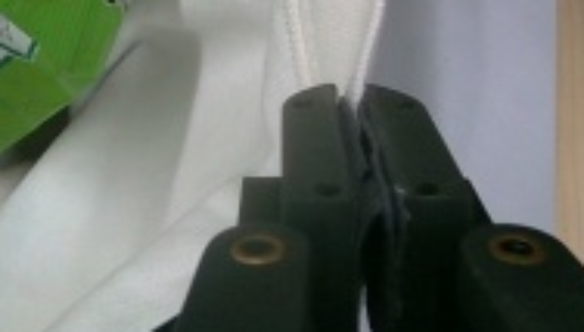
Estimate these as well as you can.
Which is further into the scene, pixel (349, 32) or pixel (352, 287)?
=> pixel (349, 32)
which is nearer, pixel (467, 116) or pixel (442, 249)
=> pixel (442, 249)
How far off is pixel (389, 321) from whoever took this picture in cm?
=> 8.3
Along the viewing direction, how far away is pixel (411, 203) in cm?
=> 7.8
Checking: how far is pixel (427, 144) from my camera right now in cm?
=> 9.1
